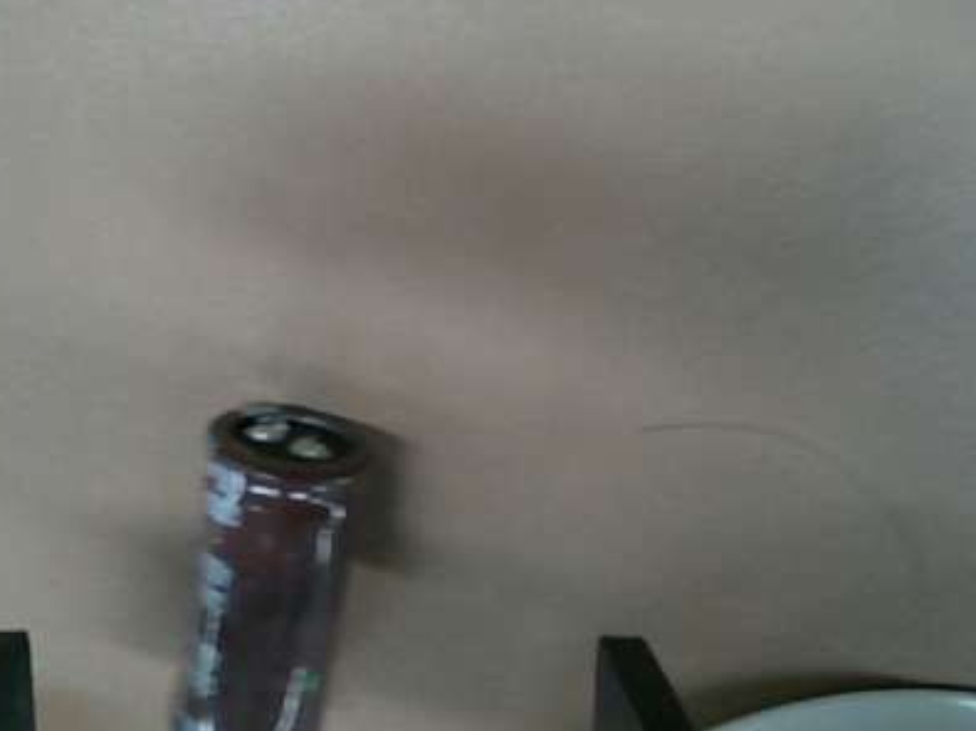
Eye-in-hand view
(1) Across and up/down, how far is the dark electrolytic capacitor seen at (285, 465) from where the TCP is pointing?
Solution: 0.5cm to the left and 3.9cm up in the gripper's frame.
